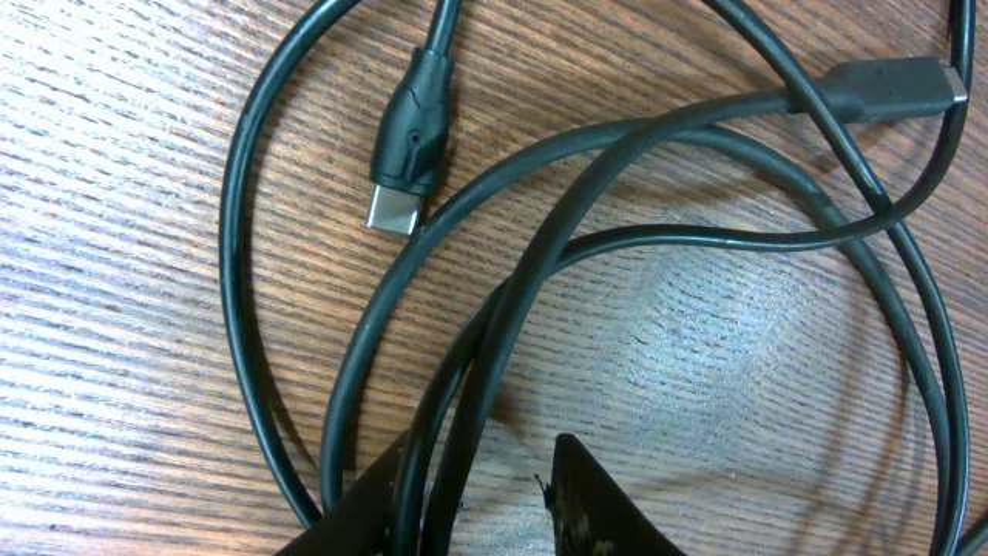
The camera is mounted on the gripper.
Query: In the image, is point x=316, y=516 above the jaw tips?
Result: no
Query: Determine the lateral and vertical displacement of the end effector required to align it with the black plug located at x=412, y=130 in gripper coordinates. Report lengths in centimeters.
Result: 1.1 cm left / 5.9 cm up
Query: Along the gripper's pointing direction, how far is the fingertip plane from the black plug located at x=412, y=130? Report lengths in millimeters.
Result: 7 mm
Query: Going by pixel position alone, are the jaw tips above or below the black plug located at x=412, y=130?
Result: below
